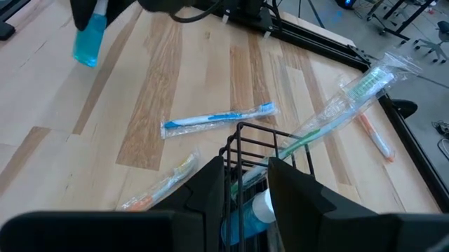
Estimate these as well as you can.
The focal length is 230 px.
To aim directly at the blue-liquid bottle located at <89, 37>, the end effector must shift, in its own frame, up.
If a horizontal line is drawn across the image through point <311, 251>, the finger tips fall above it.
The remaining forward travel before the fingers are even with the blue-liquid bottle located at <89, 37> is 20.0 centimetres.
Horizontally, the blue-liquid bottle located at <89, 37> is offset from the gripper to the left.
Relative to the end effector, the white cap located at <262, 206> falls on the right.
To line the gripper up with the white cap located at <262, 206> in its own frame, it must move 5.9 centimetres down.
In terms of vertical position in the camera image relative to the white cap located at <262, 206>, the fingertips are further up.
